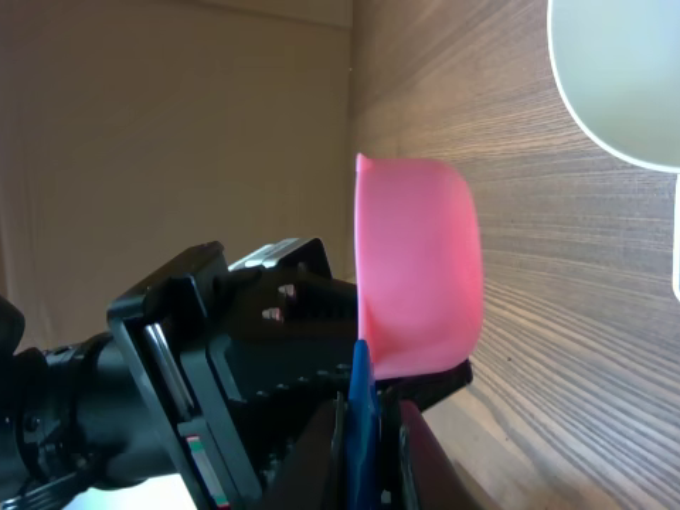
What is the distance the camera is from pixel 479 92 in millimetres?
449

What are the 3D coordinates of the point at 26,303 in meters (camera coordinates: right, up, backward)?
(-0.526, -0.082, -0.803)

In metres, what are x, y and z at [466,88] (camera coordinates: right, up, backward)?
(0.134, 0.175, -0.473)

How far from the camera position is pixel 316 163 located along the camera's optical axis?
86.9 cm

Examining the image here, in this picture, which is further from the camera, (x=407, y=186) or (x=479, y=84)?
(x=479, y=84)

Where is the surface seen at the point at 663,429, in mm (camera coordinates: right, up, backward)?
(196, -106, -263)

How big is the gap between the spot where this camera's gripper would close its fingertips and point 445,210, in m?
0.062

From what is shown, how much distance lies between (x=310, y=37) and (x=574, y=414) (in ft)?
2.492

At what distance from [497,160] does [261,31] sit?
579mm

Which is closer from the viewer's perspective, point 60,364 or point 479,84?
point 60,364

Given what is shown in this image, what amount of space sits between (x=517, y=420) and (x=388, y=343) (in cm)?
33.9

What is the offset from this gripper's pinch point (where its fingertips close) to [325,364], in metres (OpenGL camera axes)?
(-0.010, 0.002, -0.044)

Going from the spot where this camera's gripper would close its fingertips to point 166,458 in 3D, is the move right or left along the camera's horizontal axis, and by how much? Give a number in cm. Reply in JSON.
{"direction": "left", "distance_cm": 6.4}

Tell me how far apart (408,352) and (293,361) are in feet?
0.120

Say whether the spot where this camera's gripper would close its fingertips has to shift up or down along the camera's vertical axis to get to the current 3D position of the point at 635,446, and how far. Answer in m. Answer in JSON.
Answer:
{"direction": "down", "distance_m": 0.090}

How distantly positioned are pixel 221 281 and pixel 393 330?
0.253 ft

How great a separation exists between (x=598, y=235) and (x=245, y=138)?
2.168 feet

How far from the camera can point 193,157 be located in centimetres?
82.1

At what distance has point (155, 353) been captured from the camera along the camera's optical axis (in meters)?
0.143

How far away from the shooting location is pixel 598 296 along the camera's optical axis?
30.9 centimetres

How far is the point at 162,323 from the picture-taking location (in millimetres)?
142

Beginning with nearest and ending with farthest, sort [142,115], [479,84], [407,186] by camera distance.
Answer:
[407,186]
[479,84]
[142,115]

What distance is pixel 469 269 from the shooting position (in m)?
0.124

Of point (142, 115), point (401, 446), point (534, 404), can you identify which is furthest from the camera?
point (142, 115)

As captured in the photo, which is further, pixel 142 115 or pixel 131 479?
pixel 142 115

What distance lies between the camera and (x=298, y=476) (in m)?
0.063

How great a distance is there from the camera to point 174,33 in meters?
0.793
